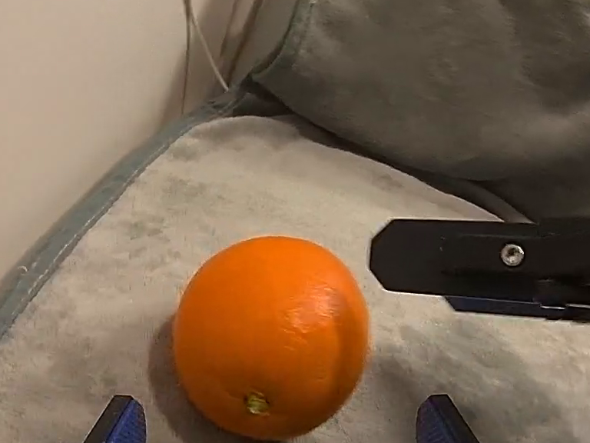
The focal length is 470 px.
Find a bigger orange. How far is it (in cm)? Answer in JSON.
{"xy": [271, 324], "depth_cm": 12.7}
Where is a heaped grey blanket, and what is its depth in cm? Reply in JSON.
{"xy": [450, 53], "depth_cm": 29.4}
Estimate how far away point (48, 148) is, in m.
0.171
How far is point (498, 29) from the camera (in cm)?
27.8
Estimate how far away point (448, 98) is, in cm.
31.1
